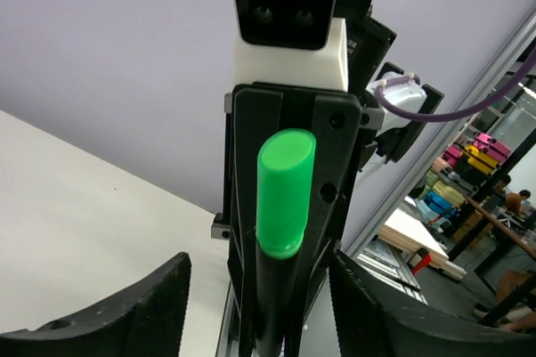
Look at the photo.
> What's the horizontal offset of the bright green cap from the tool tip in this view?
Right 8 millimetres
